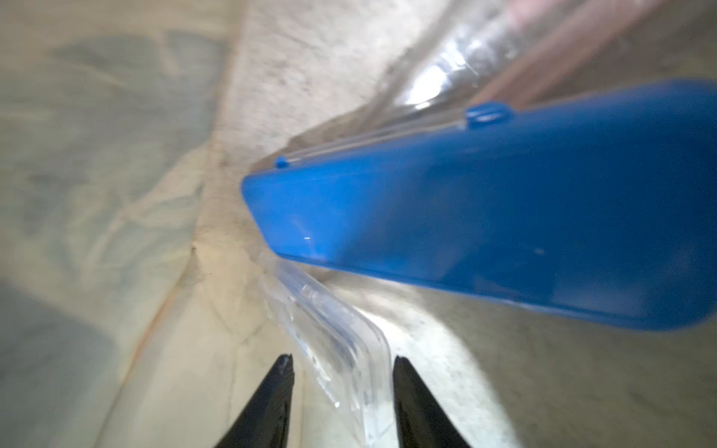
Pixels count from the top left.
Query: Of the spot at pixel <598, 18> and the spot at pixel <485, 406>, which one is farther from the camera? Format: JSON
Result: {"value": "spot at pixel <485, 406>"}
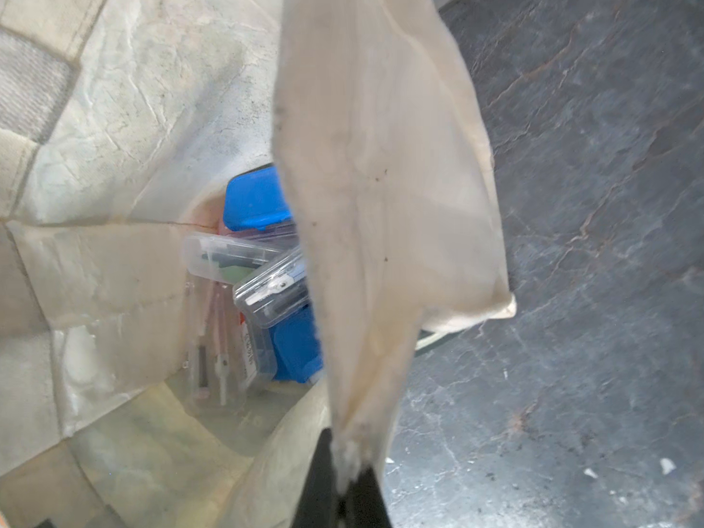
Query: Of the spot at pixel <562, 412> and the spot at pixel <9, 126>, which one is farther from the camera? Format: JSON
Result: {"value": "spot at pixel <562, 412>"}
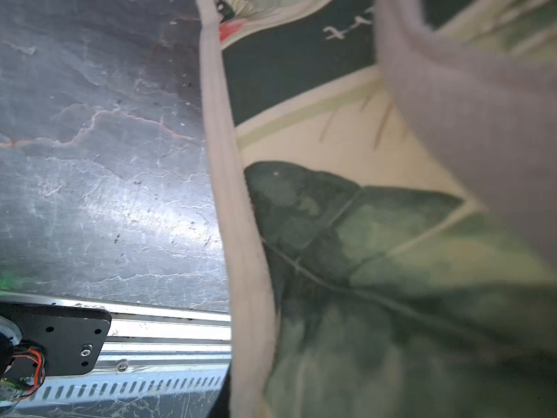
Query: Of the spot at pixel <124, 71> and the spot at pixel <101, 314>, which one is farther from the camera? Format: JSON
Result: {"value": "spot at pixel <101, 314>"}
